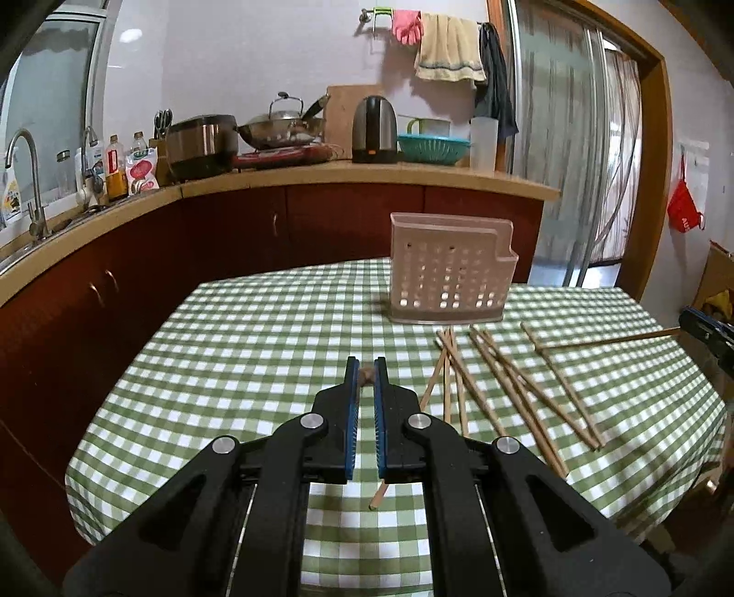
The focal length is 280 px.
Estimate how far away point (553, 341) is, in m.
0.361
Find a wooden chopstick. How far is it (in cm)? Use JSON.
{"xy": [541, 351], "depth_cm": 34.5}
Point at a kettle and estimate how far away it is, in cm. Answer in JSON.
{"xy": [375, 125], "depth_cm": 73.5}
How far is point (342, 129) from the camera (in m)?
1.052
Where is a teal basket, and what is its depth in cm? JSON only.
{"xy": [419, 148], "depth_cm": 90.0}
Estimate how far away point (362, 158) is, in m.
0.805
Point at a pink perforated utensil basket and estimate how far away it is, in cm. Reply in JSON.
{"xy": [452, 272], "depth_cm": 36.6}
